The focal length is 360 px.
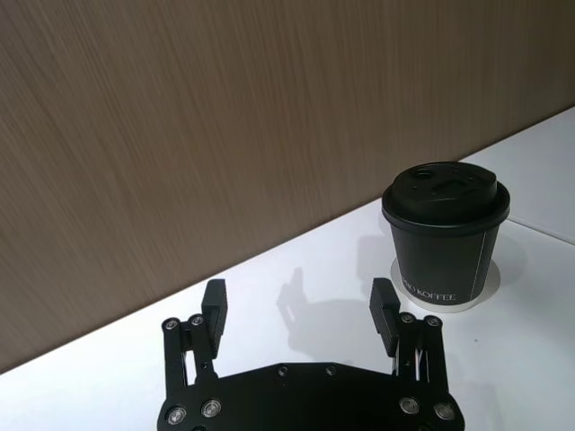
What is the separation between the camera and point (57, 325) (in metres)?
0.349

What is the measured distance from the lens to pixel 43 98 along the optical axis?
0.898ft

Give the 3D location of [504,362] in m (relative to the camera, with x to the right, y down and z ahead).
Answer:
(0.152, 0.100, 0.246)

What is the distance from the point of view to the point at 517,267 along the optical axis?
0.320 m

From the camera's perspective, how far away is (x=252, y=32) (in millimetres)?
328

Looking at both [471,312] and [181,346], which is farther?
[471,312]

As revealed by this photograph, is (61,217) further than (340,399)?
Yes

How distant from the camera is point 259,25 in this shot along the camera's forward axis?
0.329 meters

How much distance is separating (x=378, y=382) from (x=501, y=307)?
0.238 meters

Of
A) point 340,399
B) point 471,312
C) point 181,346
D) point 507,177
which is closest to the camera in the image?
point 340,399

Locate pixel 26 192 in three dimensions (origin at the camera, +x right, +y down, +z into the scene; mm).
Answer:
(-219, -23, 293)

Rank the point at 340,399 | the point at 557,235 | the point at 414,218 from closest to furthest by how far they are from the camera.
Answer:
1. the point at 340,399
2. the point at 414,218
3. the point at 557,235

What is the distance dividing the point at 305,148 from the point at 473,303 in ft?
0.760

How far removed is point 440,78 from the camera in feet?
1.500

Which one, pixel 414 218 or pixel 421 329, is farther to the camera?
pixel 414 218

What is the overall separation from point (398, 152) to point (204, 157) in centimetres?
26.2

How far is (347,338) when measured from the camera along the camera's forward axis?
0.966ft

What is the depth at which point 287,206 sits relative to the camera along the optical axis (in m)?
0.424

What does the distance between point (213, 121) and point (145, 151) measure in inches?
2.73

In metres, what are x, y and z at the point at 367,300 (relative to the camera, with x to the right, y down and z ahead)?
(0.074, 0.075, 0.329)

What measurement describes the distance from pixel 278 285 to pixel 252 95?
19.6 cm

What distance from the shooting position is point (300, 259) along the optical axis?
15.97 inches

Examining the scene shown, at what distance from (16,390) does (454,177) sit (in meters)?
0.422
